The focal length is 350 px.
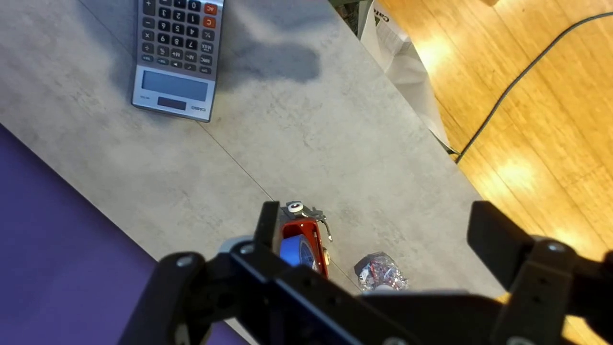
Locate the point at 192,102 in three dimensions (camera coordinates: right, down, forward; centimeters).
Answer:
(-14.8, -9.2, 44.8)

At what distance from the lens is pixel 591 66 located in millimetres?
1097

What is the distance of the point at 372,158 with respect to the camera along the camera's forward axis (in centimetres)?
46.2

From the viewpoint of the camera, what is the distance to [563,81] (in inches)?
44.23

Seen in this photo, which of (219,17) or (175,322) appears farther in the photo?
(219,17)

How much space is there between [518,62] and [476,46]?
0.141 meters

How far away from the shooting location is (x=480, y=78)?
3.797 ft

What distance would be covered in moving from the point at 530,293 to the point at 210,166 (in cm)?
45.4

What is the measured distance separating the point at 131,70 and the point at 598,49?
130.2 cm

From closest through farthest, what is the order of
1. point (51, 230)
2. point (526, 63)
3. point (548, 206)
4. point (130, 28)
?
point (130, 28), point (51, 230), point (526, 63), point (548, 206)

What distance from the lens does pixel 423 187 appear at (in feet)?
1.531

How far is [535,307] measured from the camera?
8.1cm

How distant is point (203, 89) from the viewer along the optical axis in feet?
1.446

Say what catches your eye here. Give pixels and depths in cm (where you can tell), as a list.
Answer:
- tape [291,250]
- purple wall [72,249]: 51.3 cm
- small clear bottle [380,272]

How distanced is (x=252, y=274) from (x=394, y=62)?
95.8 centimetres

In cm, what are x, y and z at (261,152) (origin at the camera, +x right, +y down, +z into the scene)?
(-6.5, -3.1, 47.9)

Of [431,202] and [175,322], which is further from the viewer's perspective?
[431,202]

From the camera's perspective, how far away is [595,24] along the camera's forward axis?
3.458 ft
